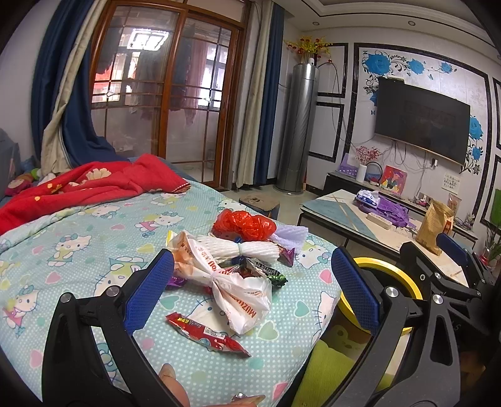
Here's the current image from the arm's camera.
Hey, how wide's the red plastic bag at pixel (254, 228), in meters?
0.054 meters.
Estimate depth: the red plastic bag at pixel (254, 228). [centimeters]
36.4 centimeters.
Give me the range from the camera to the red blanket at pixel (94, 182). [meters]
0.456 meters.
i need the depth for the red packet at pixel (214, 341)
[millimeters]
173 millimeters.
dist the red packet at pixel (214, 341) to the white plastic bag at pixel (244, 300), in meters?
0.063 meters.
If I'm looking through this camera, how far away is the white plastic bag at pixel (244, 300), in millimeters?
208 millimeters.
